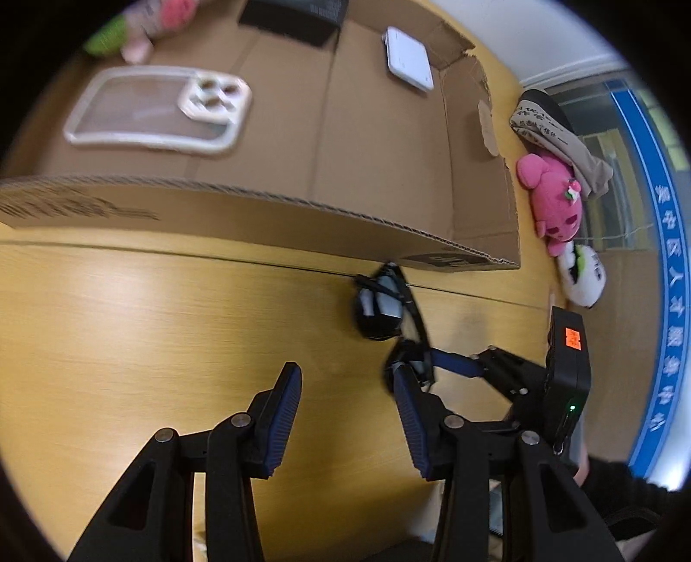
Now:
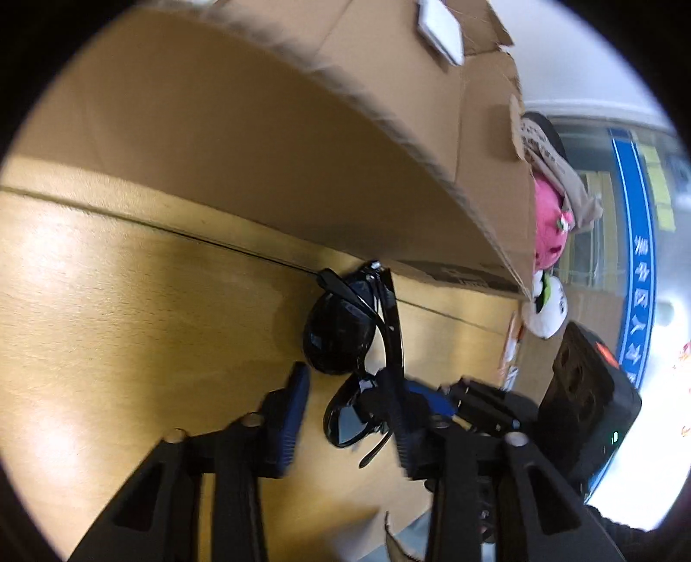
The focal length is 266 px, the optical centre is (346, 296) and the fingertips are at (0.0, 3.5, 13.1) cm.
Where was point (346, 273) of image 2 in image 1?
[374, 273]
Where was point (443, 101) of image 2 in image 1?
[427, 124]
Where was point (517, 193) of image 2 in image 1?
[498, 186]
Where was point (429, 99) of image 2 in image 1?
[414, 129]
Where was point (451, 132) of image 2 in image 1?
[440, 149]
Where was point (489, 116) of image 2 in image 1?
[466, 124]
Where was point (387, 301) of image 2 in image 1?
[407, 290]
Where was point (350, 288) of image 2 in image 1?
[379, 285]
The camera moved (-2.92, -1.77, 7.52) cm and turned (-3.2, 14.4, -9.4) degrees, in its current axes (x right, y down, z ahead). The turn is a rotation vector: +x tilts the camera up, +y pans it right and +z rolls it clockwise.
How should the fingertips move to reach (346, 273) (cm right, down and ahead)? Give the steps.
In image 1: (374, 273)
Lens distortion: small
Corrected for the turn = (374, 273) rotated by (3.2, -14.4, 9.4) degrees = (312, 257)
Shift in x = 312 - 346 = -34 px
Pixels from centre = 312 - 346 = -34 px
Depth = (focal length * move right - pixels from centre * move ahead) / shift = (266 * (-2.92) - (-34) * 7.52) / (-34) = (-776.72 - (-255.68)) / (-34) = -521.04 / (-34) = 15.3 cm
Right of the camera = (x - centre x) * depth / focal length = (346 - 346) * 15.3 / 266 = 0.0 cm
Down from the camera = (y - centre y) * depth / focal length = (273 - 296) * 15.3 / 266 = -1.3 cm
Offset = (right, down, depth) - fingertips = (0.0, -1.3, 15.3) - (0.0, 3.5, 13.1) = (0.0, -4.8, 2.2) cm
Between the fingers? no
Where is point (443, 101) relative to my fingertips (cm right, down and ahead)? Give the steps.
In image 1: (427, 124)
Lens distortion: significant, but it mostly cancels in the depth
Corrected for the turn = (427, 124) rotated by (3.2, -14.4, 9.4) degrees = (387, 123)
Shift in x = 387 - 443 = -56 px
Pixels from centre = 387 - 346 = 41 px
Depth = (focal length * move right - pixels from centre * move ahead) / shift = (266 * (-2.92) - 41 * 7.52) / (-56) = (-776.72 - 308.32) / (-56) = -1085.04 / (-56) = 19.4 cm
Right of the camera ~ 9.4 cm
Down from the camera ~ -19.0 cm
Offset = (right, down, depth) - fingertips = (9.4, -19.0, 19.4) - (0.0, 3.5, 13.1) = (9.4, -22.5, 6.3) cm
Between the fingers? no
